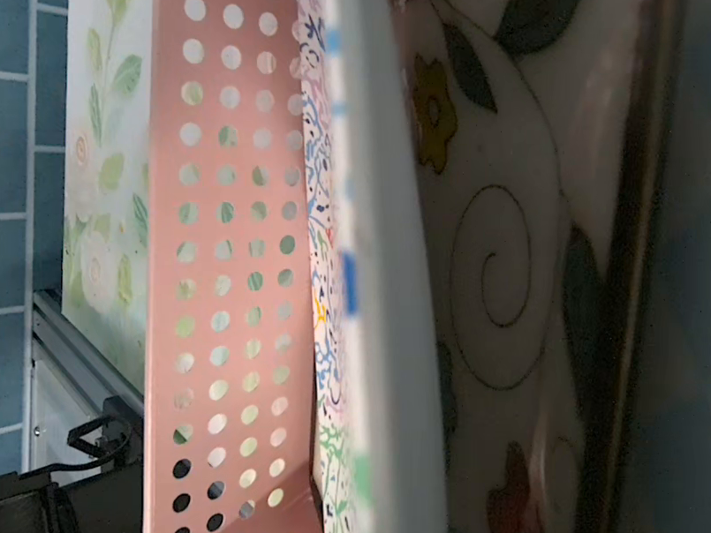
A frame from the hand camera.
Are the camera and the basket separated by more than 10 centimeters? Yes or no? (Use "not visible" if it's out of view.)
Yes.
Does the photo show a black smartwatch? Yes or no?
No.
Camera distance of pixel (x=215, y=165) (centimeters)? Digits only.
24.2
